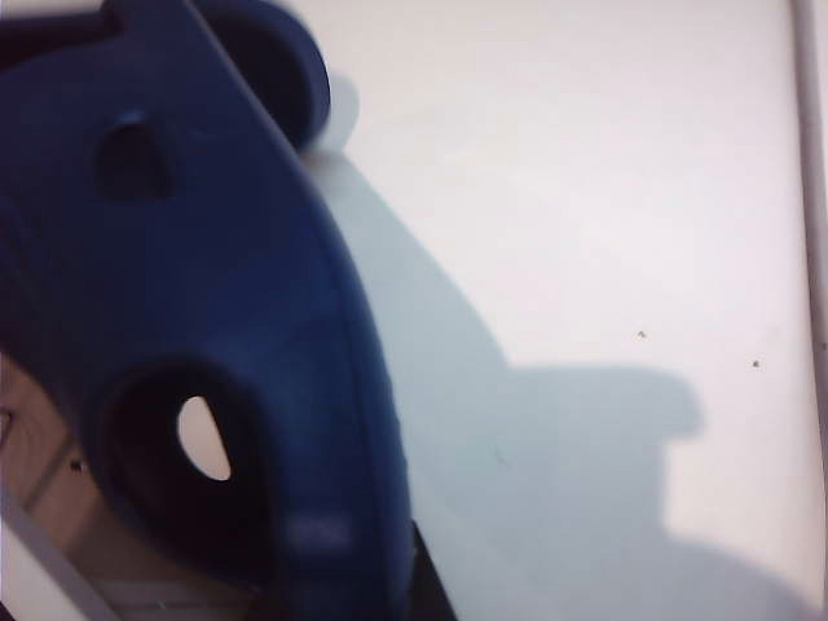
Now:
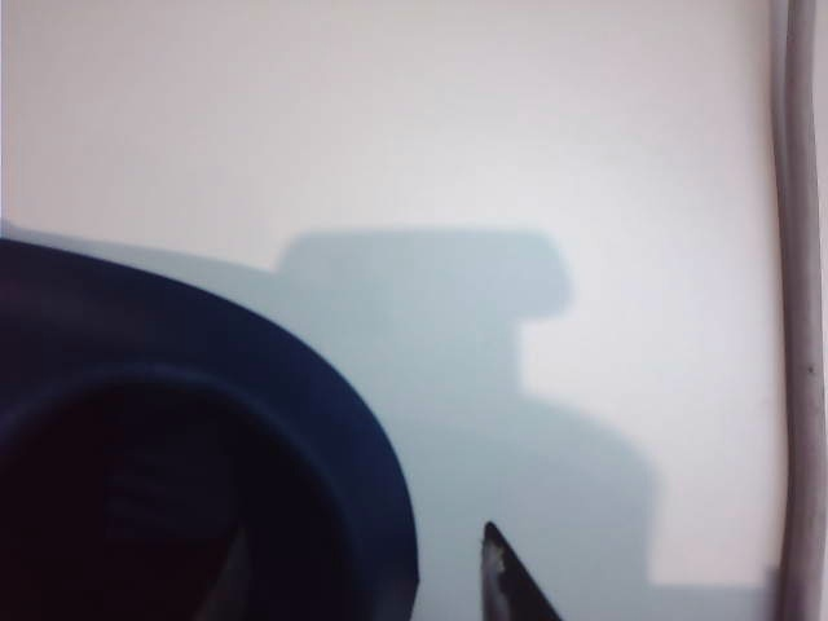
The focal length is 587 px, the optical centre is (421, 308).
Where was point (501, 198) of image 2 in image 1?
out of view
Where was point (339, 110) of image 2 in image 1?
out of view
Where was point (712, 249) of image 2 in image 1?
out of view
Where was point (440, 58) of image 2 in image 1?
out of view
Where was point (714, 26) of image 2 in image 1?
out of view
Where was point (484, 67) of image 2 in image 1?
out of view
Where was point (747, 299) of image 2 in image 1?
out of view
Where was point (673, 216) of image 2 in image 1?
out of view
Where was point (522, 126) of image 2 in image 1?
out of view
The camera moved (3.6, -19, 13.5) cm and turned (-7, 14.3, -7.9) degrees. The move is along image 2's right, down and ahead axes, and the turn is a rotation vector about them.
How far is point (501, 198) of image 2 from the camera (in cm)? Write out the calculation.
Same point in image 1: out of view, so can't triangulate
Depth by eye ≈ 17.9 cm
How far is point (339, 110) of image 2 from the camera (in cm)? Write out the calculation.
Same point in image 1: out of view, so can't triangulate
Depth by eye ≈ 18.8 cm
